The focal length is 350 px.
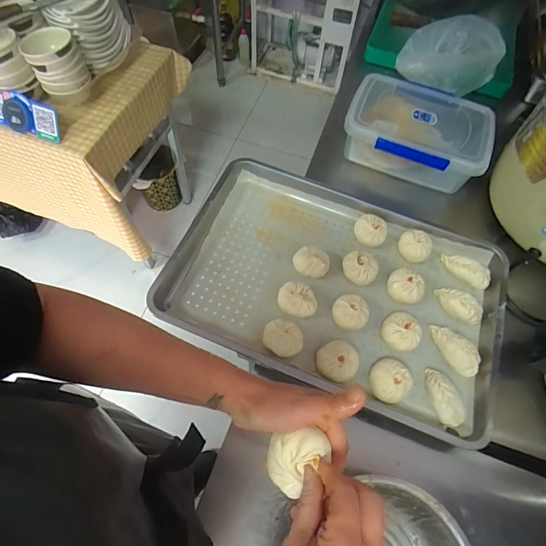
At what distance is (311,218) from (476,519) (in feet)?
1.867

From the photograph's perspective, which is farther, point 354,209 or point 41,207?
point 41,207

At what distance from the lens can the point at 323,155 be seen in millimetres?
867

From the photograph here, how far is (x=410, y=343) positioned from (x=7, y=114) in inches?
44.17

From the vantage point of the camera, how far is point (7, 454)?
18.1 cm

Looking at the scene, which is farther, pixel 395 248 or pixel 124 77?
pixel 124 77

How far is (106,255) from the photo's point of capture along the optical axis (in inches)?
60.64

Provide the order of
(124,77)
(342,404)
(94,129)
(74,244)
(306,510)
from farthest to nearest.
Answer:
(74,244)
(124,77)
(94,129)
(342,404)
(306,510)

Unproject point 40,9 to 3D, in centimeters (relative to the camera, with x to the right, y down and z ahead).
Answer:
(-59.8, -67.9, 91.1)

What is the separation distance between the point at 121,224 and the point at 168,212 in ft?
1.818

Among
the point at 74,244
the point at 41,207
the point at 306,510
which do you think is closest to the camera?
the point at 306,510

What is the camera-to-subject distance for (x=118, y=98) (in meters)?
1.016

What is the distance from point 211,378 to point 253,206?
1.557 feet

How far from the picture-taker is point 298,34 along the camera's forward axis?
1.950 metres

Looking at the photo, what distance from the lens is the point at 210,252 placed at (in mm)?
697

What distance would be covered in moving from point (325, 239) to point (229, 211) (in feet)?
0.686

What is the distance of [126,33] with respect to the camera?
1064mm

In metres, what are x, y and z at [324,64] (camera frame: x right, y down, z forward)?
(0.300, -1.203, 2.040)

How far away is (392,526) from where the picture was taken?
50.5 cm

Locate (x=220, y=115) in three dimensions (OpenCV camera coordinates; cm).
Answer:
(-31.1, -92.9, 209.3)

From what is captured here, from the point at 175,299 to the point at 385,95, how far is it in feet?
2.146

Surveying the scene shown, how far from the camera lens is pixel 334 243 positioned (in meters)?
0.716

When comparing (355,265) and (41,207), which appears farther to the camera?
(41,207)
